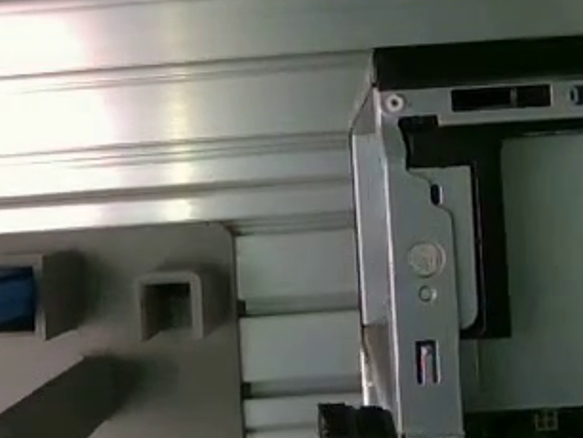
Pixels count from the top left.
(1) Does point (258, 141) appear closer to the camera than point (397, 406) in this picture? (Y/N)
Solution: N
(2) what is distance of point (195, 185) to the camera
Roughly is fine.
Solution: About 374mm.
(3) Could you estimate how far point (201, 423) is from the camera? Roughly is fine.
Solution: Roughly 372mm from the viewpoint.
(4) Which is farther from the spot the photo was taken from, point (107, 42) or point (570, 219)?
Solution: Point (107, 42), it's more distant.
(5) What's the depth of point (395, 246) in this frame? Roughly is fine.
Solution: 198mm, roughly.
